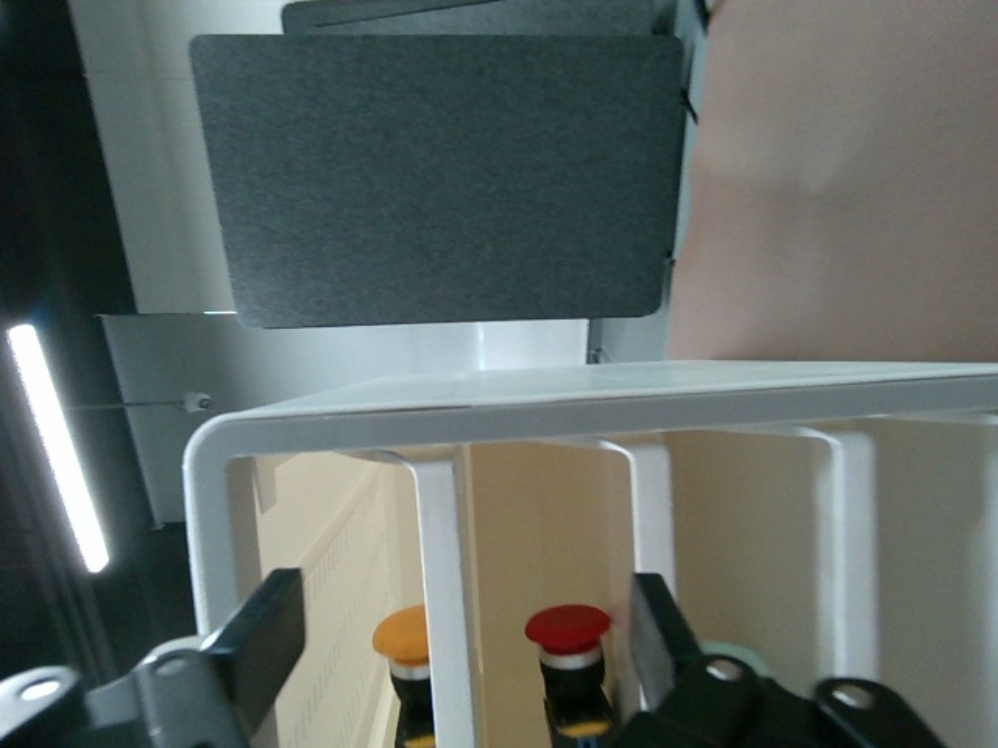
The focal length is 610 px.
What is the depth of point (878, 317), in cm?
31.2
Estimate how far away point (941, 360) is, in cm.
27.2
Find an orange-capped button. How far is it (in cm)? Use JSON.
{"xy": [404, 639], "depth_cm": 24.8}
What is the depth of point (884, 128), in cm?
30.3
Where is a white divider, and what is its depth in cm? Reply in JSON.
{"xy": [442, 592], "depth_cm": 18.4}
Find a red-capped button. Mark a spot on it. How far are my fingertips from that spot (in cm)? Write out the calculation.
Where the fingertips would meet: pixel (465, 609), depth ≈ 16.4 cm
Red-capped button: pixel (568, 628), depth ≈ 26.8 cm
Ahead = object depth − fingertip depth = 26.8 − 16.4 = 10.4 cm
Right of the fingertips ≈ 3.9 cm
Down from the fingertips ≈ 4.8 cm
Total distance = √(ahead² + right² + down²) = √(10.4² + 3.9² + 4.8²) = 12.1 cm
